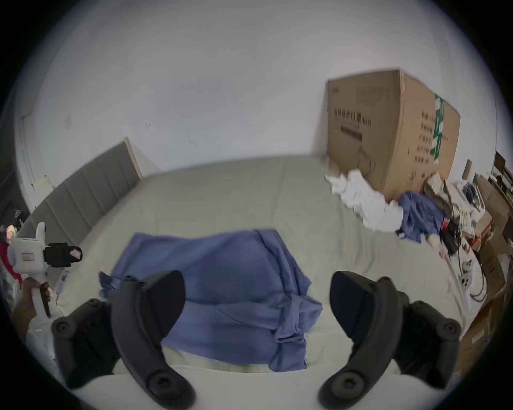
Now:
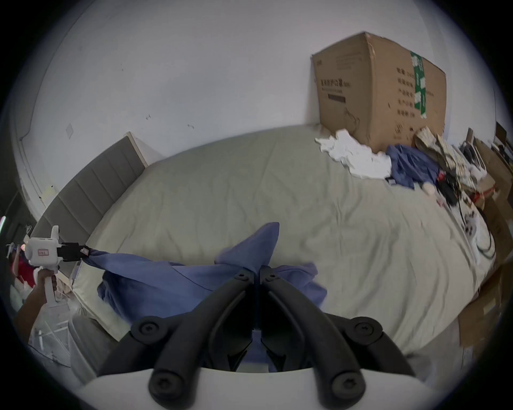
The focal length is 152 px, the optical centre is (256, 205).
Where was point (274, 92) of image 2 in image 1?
[285, 117]
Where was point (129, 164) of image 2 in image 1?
[123, 173]
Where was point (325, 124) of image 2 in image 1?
[333, 157]
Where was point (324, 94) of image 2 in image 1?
[336, 125]
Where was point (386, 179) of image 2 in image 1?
[396, 233]
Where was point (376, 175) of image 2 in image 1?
[387, 229]
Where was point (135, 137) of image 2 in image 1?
[132, 144]
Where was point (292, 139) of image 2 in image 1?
[300, 173]
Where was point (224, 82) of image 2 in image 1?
[233, 100]
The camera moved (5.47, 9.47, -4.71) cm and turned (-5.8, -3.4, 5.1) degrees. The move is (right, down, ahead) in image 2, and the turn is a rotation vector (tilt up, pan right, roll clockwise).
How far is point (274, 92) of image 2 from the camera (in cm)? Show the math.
In image 1: (285, 117)
Lens distortion: too large to triangulate
Estimated depth ≈ 81.6 cm
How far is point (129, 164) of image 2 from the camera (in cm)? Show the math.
In image 1: (123, 173)
Lens distortion: too large to triangulate
Estimated depth ≈ 94.4 cm
